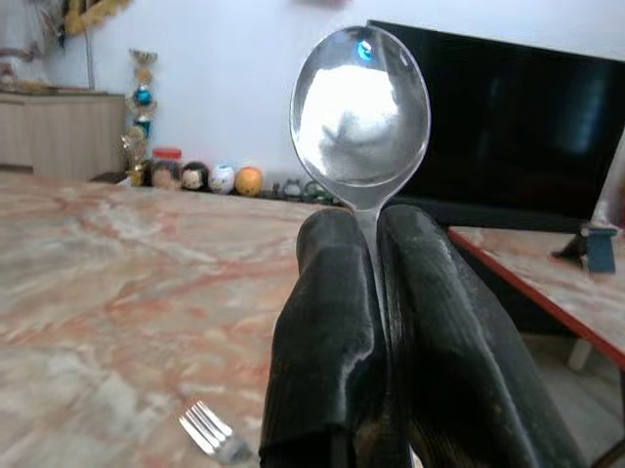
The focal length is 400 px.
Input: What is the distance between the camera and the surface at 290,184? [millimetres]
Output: 1587 mm.
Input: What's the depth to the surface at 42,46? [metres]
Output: 1.262 m.
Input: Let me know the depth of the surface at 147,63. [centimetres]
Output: 144.2 cm.
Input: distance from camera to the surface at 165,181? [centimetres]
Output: 142.8 cm.
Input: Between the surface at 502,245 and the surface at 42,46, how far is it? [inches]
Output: 58.4 in.
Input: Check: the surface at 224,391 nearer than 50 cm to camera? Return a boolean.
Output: True
